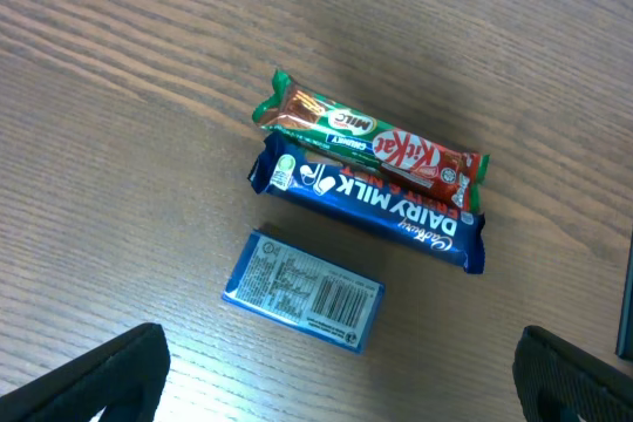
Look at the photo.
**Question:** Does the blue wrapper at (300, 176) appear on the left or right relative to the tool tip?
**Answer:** left

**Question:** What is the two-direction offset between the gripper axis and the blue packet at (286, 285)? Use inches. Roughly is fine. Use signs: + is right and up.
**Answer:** [-1, -2]

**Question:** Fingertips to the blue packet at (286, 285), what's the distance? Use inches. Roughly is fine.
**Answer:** 4

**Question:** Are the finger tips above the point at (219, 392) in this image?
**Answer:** yes

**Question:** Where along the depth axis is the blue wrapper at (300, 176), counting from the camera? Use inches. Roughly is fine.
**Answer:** 8

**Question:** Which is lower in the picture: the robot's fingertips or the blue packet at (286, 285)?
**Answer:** the robot's fingertips

